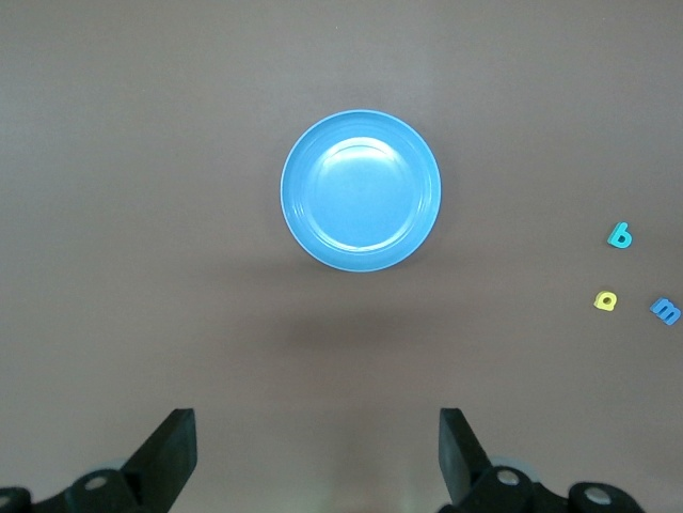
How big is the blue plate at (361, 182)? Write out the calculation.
True size ≈ 19.7 cm
Edge pixels: (360, 110), (360, 270)
Size in the image = 270 - 110 = 160 px
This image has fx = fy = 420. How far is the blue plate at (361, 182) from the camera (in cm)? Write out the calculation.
Distance = focal length × true size / size in the image = 420 × 19.7 / 160 = 51.7 cm
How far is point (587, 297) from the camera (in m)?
0.56
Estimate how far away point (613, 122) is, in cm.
51.0
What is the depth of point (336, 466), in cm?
62.2
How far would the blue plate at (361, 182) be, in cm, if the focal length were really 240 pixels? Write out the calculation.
Distance = focal length × true size / size in the image = 240 × 19.7 / 160 = 29.6 cm
